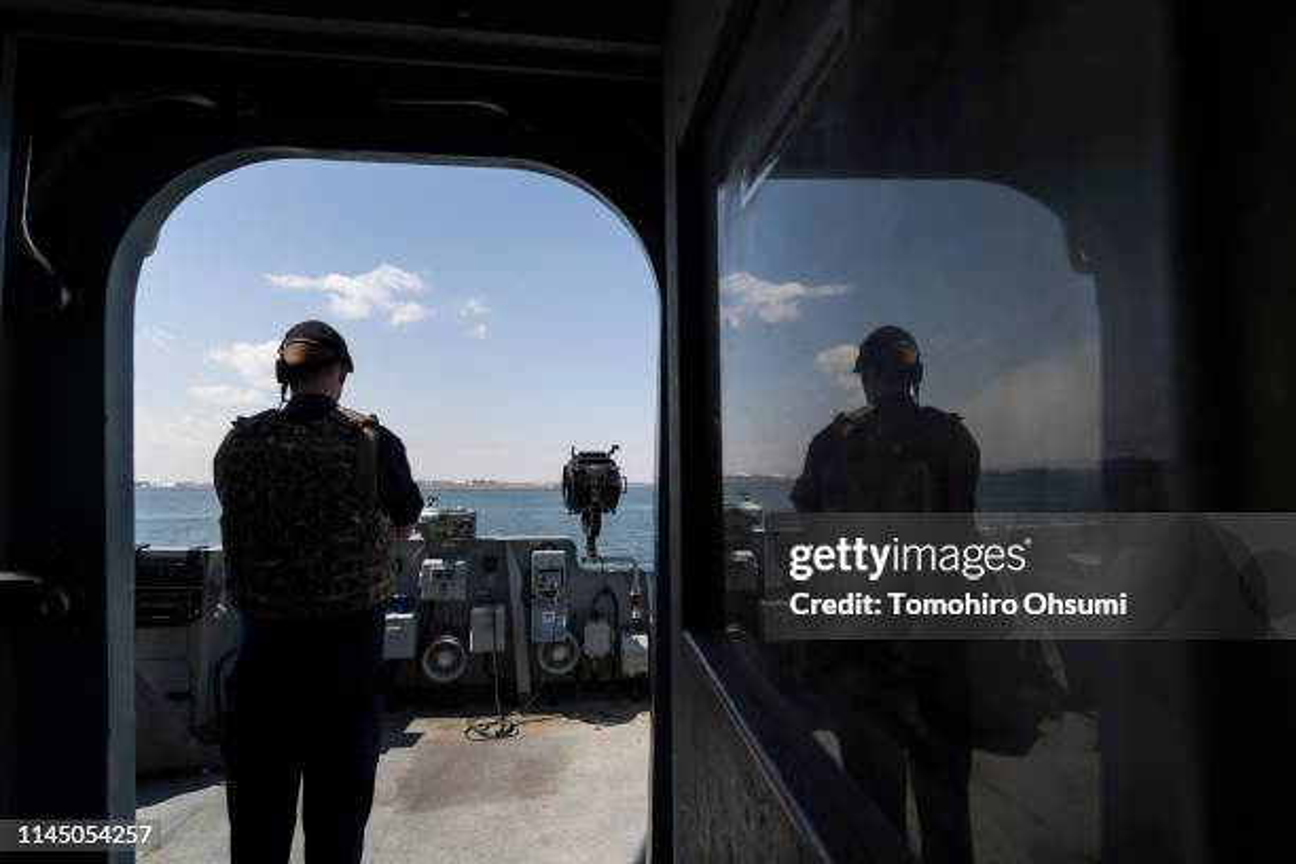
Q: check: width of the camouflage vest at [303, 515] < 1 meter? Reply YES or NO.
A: YES
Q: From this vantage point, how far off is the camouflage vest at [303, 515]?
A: about 2279 millimeters
